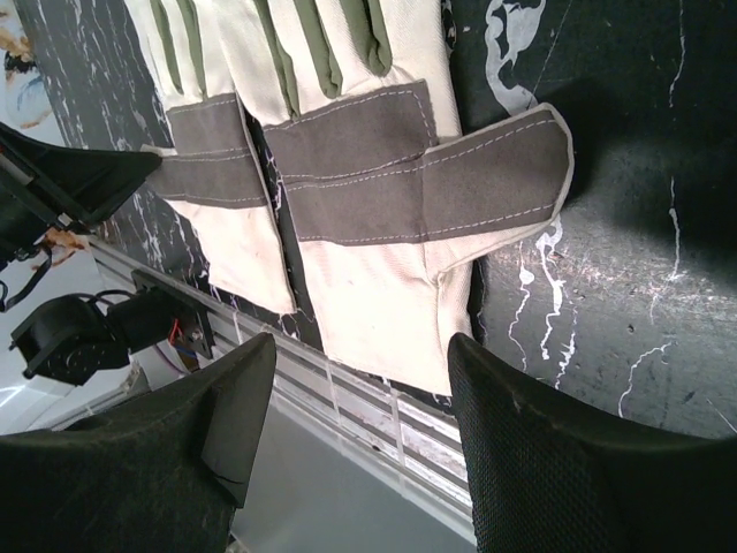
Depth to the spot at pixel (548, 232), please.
Depth: 18.4 cm.
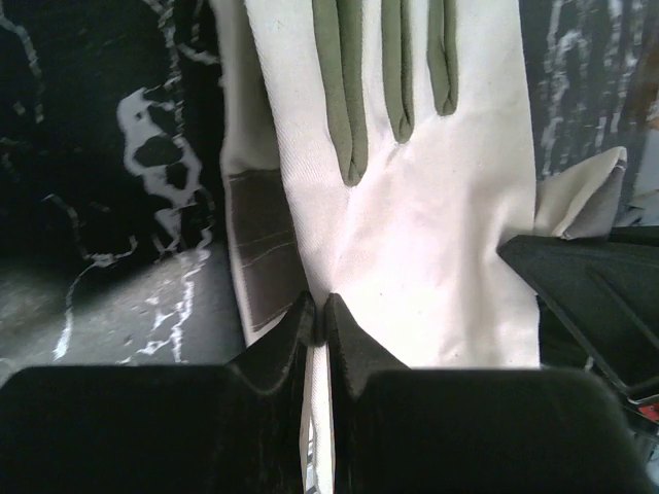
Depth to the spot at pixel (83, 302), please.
Depth: 14.4 cm.
